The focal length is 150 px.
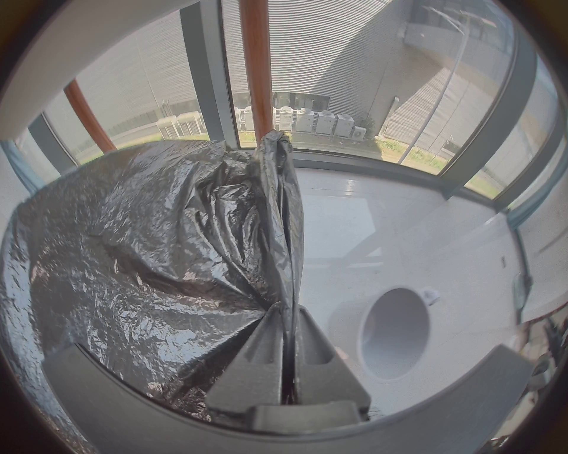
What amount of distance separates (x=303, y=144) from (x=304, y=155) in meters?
0.228

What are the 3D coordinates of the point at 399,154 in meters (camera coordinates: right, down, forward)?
(0.684, -0.428, 0.726)

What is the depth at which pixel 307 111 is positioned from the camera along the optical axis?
58.8 cm

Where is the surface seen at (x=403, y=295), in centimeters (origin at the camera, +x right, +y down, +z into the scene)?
(28.5, 16.3, 29.2)

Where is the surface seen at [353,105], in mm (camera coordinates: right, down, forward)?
(315, -546, 545)

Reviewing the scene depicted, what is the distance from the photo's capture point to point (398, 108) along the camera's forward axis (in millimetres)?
514

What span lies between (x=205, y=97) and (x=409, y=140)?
39.56 inches

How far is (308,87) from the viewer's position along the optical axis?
1.618ft

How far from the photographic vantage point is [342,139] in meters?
0.697

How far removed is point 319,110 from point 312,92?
0.300 ft

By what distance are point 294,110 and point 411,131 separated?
64.9 cm

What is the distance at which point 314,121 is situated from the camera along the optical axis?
0.624m

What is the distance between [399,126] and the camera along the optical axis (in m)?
0.587

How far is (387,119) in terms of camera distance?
1.878ft

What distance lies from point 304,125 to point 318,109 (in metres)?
0.098

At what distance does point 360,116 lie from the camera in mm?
581

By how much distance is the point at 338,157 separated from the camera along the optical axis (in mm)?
570

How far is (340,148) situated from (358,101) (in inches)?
10.19
